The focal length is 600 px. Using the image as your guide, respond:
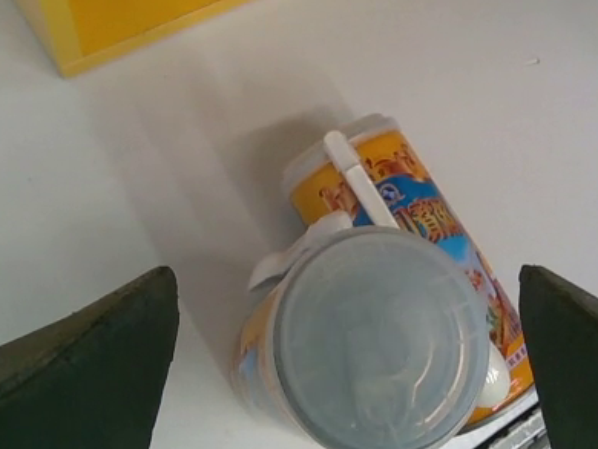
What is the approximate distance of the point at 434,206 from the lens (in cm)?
26.8

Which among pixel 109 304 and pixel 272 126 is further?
pixel 272 126

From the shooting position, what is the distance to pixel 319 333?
0.546 feet

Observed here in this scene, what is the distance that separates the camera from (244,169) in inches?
12.72

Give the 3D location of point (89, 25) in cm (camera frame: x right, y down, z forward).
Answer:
(-10.7, -10.3, 31.5)

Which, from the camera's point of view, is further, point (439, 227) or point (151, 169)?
point (151, 169)

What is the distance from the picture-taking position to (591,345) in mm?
99

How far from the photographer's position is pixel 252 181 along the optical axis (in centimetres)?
32.2

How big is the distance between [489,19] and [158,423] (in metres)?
0.31

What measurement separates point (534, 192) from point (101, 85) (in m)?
0.26

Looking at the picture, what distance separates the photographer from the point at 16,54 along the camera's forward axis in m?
0.32

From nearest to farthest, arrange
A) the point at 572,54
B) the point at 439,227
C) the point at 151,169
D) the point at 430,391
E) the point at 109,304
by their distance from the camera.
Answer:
the point at 109,304 < the point at 430,391 < the point at 439,227 < the point at 151,169 < the point at 572,54

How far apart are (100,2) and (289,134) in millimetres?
120

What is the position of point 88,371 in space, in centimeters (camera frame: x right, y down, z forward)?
(-3.6, 2.5, 10.6)

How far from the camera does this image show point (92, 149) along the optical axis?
311 millimetres

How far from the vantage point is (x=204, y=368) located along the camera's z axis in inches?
11.60

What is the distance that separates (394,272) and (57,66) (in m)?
0.23

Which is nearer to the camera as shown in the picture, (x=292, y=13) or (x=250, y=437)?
(x=250, y=437)

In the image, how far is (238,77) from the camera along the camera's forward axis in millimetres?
336

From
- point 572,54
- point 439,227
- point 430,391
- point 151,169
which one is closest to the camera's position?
point 430,391

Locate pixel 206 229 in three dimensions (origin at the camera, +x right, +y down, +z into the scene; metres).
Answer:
(-0.047, 0.002, 0.312)

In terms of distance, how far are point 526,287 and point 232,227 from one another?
0.20m

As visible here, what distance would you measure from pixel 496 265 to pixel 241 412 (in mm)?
162
